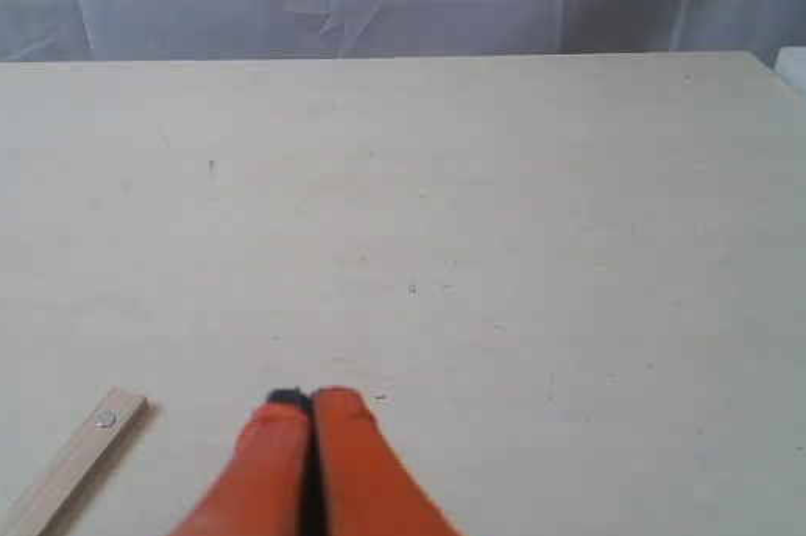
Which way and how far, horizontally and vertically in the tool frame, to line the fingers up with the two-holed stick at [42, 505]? left: 105 millimeters, down: 132 millimeters
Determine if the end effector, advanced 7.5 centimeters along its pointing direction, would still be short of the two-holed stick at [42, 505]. yes
